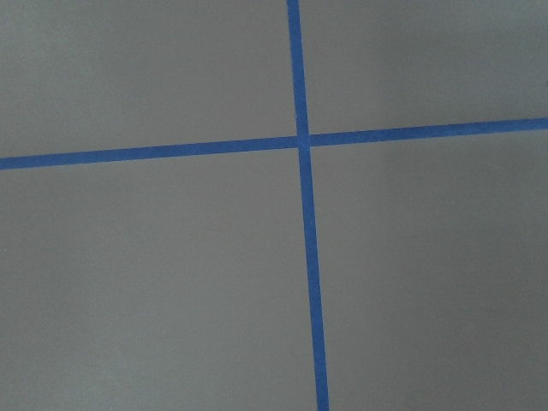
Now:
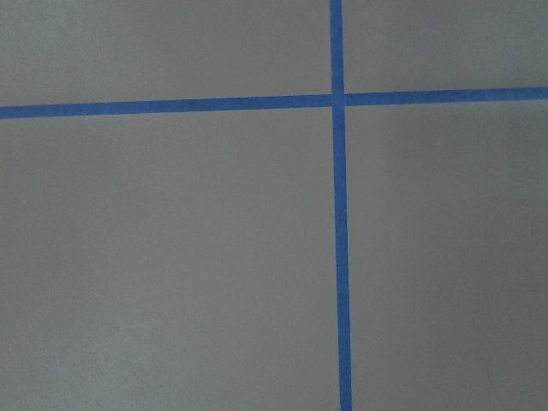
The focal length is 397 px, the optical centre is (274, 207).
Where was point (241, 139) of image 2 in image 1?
[212, 182]
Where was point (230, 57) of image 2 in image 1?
[199, 104]
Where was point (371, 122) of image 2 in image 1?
[336, 160]
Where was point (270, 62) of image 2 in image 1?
[237, 108]
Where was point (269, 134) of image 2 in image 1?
[239, 176]
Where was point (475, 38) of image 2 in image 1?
[431, 77]
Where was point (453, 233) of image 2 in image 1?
[421, 264]
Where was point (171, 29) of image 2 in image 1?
[142, 80]
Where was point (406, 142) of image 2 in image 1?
[370, 179]
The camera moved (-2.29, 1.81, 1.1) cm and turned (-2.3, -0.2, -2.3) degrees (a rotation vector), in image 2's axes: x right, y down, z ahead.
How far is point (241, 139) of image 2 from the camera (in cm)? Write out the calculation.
Match in image 1: (212, 182)
Lens distortion: small
Without the rotation = (212, 182) rotated by (2.3, 0.2, 2.3) degrees = (215, 164)
Disparity in x = 215 - 241 = -26 px
Pixels from centre = 215 - 274 = -59 px
Depth = (focal length × move right - pixels from centre × move ahead) / disparity = (397 × (-2.29) - (-59) × 1.1) / (-26) = (-909.13 - (-64.9)) / (-26) = -844.23 / (-26) = 32.5 cm
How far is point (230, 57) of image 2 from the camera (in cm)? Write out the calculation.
Match in image 1: (199, 104)
Lens distortion: small
Without the rotation = (199, 104) rotated by (2.3, 0.2, 2.3) degrees = (204, 84)
Disparity in y = 84 - 57 = 27 px
Pixels from centre = 84 - 207 = -123 px
Depth = (focal length × move down - pixels from centre × move ahead) / disparity = (397 × 1.81 - (-123) × 1.1) / 27 = (718.57 - (-135.3)) / 27 = 853.87 / 27 = 31.6 cm
